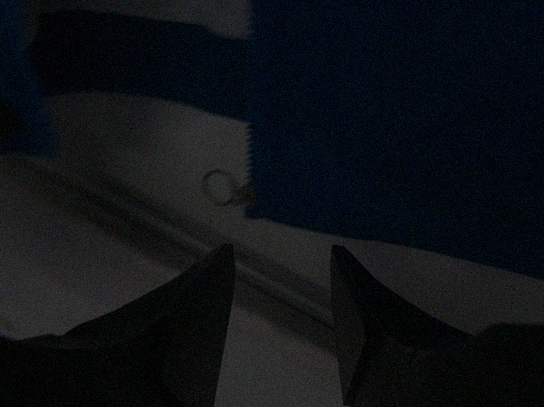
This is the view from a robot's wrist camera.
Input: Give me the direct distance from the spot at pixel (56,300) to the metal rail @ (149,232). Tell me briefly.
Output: Approximately 4.5 inches.
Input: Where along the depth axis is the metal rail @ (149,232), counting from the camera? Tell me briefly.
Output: Maybe 10.6 inches.
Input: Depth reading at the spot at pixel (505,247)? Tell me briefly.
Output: Its depth is about 7.3 inches.
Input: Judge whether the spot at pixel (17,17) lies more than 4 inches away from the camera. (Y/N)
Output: Y
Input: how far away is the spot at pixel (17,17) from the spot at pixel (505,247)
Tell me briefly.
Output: My estimate is 8.8 inches.
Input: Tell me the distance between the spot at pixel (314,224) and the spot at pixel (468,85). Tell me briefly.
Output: Best guess: 3.9 inches.
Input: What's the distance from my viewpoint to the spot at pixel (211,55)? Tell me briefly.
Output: 7.7 inches, roughly.
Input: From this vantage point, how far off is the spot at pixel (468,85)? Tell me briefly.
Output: Its depth is about 6.2 inches.
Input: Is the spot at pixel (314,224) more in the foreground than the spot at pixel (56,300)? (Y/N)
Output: Y
